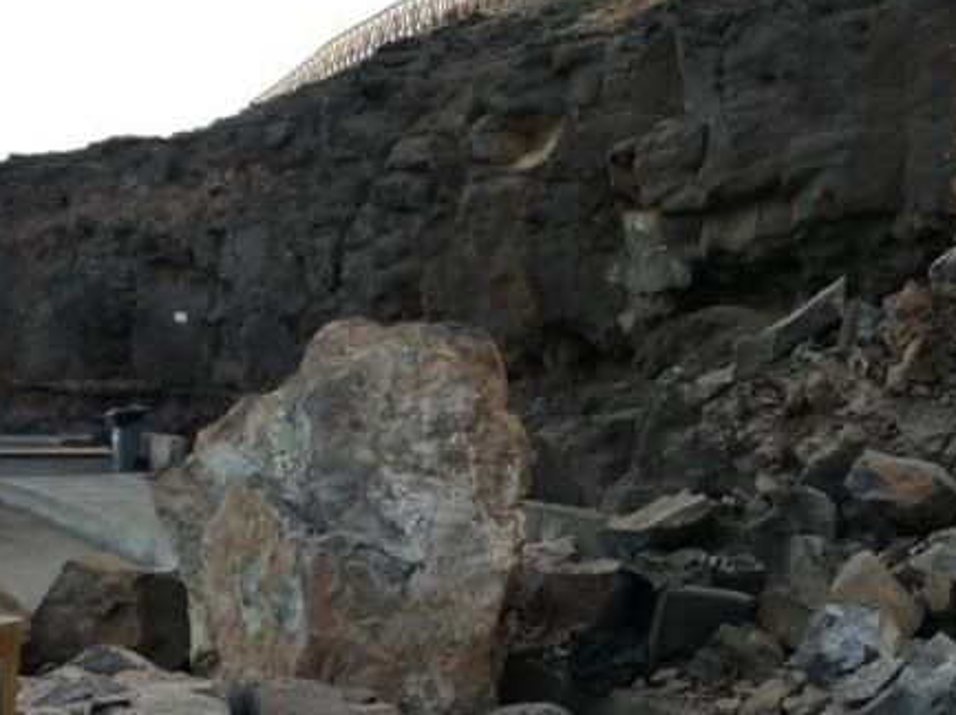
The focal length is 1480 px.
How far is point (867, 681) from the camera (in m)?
6.00
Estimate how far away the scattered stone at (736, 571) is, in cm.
739.5
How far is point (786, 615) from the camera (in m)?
7.06
